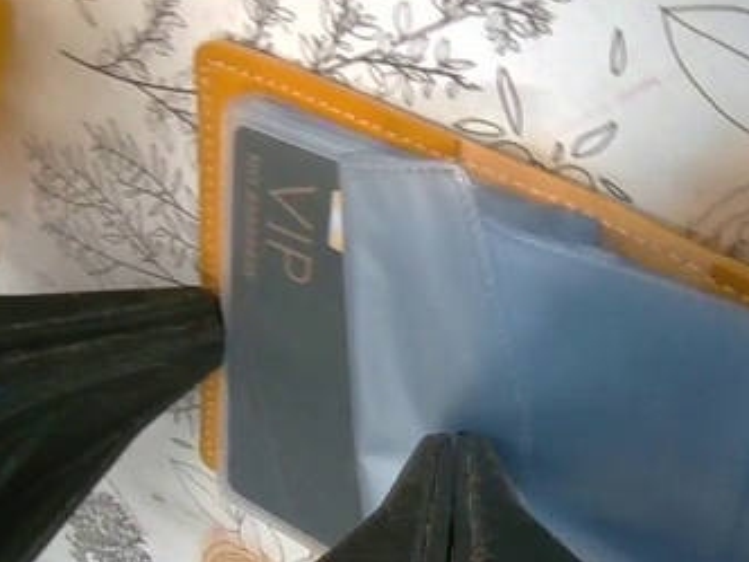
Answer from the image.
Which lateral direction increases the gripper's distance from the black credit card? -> right
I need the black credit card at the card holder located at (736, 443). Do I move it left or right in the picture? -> right
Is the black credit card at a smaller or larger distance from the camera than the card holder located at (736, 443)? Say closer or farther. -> farther
